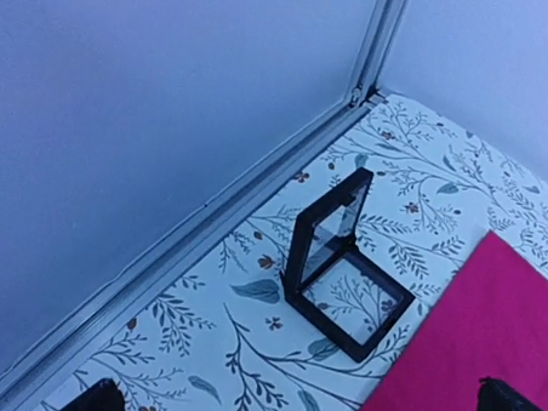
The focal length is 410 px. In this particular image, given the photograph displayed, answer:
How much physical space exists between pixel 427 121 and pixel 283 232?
0.27 metres

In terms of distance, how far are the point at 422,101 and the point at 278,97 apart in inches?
9.74

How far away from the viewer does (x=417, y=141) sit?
1.449 ft

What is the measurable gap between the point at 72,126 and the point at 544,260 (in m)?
0.41

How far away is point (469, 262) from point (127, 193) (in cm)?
28.0

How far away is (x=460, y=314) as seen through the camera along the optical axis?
0.950 ft

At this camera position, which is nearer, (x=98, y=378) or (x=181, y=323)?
(x=98, y=378)

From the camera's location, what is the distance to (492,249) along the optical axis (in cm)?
34.4

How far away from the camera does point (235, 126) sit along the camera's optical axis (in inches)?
13.33

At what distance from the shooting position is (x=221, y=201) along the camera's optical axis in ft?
1.14

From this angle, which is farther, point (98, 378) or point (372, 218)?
point (372, 218)

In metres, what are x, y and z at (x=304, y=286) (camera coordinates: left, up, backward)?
(-0.021, -0.056, -0.279)

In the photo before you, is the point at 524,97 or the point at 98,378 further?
the point at 524,97

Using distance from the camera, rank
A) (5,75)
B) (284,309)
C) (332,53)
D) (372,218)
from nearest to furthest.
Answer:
1. (5,75)
2. (284,309)
3. (372,218)
4. (332,53)

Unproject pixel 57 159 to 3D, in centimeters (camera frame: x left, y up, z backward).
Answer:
(11.4, 2.4, -19.6)

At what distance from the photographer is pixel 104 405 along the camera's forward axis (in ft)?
0.28

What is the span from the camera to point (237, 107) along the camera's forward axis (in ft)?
1.06

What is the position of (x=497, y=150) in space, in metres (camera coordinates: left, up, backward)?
(-0.282, 0.069, -0.467)

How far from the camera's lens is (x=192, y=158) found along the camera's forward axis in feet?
1.00

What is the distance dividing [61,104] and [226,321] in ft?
0.54

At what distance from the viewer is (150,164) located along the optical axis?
26.7 cm

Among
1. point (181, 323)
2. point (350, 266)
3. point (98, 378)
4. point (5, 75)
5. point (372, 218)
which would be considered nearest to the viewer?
point (5, 75)

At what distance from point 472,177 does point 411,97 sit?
0.16 m
